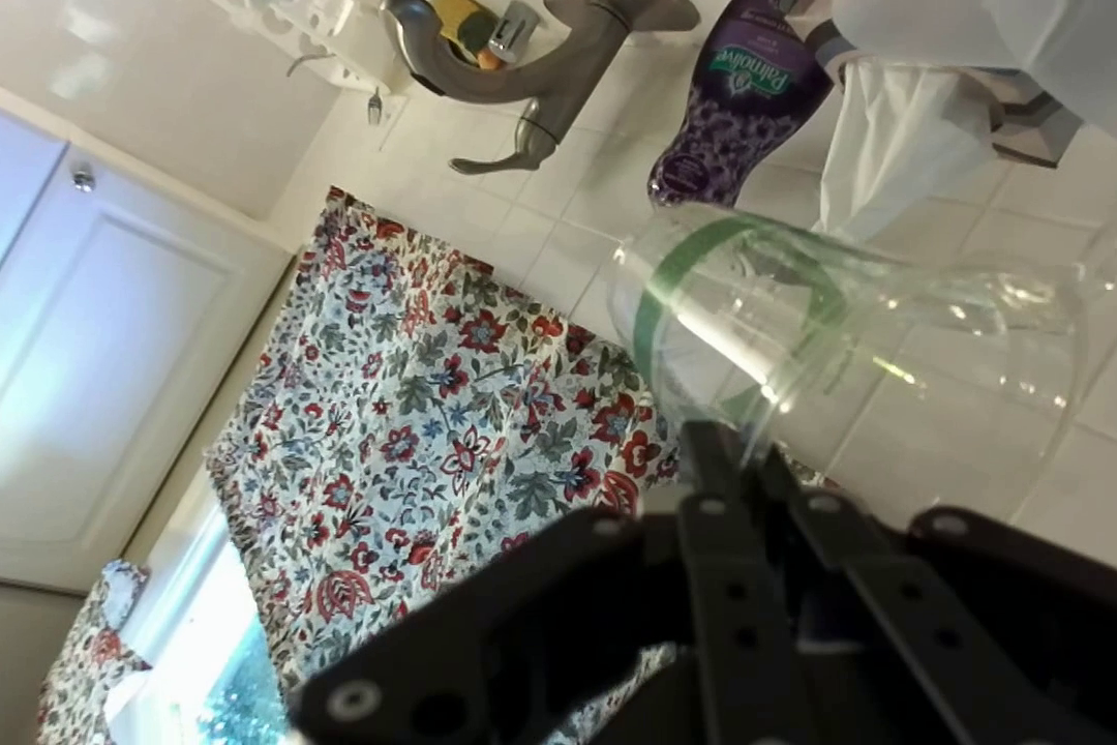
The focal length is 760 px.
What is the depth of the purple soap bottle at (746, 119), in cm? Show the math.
Real span ≈ 8.7 cm
Edges: (689, 85), (784, 143)
Span in pixels = √((784 − 689)² + (143 − 85)²) = 111 px
Depth = focal length × real span ÷ span in pixels = 760 × 8.7 ÷ 111 = 59.6 cm
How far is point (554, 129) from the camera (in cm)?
85.9
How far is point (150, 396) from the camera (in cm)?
149.5
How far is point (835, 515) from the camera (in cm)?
12.1
